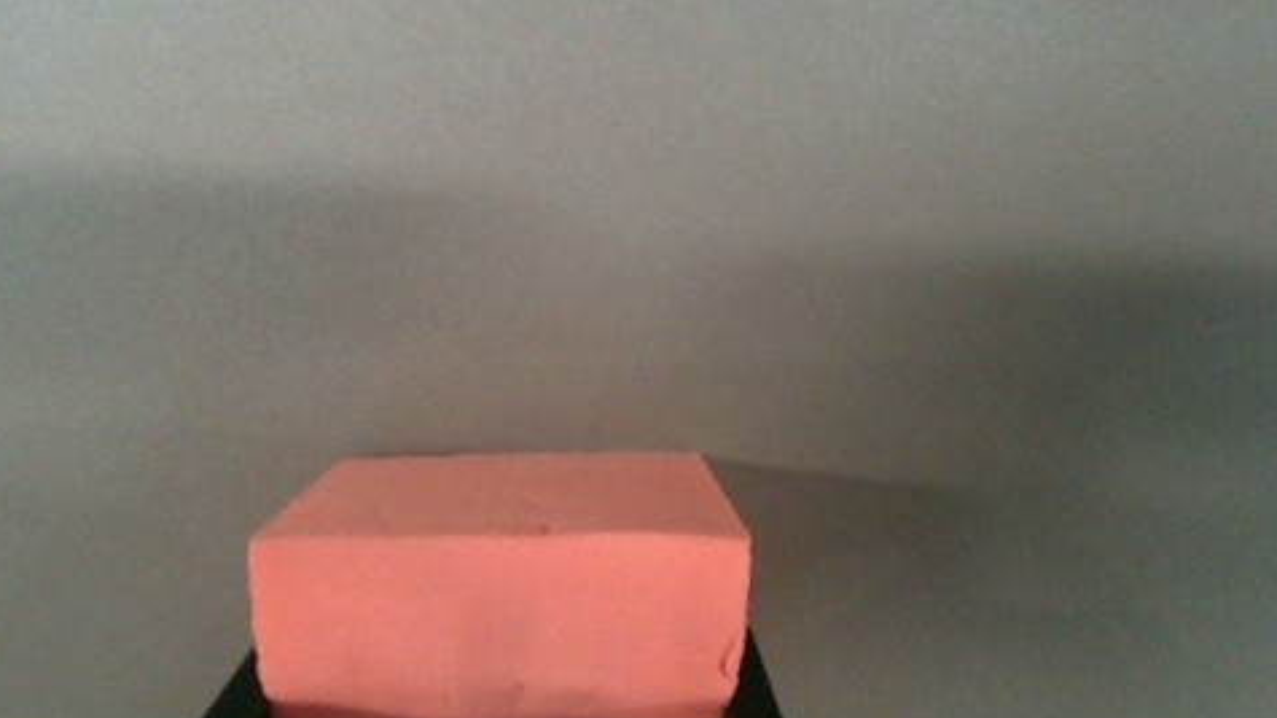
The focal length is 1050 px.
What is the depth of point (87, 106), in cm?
16.9
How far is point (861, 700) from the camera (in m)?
0.18
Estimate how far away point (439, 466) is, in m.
0.17
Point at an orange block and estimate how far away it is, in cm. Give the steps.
Pixel: (498, 635)
Endpoints: (270, 699), (727, 699)
Size in pixels = 727 - 270 = 457 px
Actual size: about 5.6 cm
Depth = focal length * actual size / size in pixels = 1050 * 5.6 / 457 = 12.9 cm
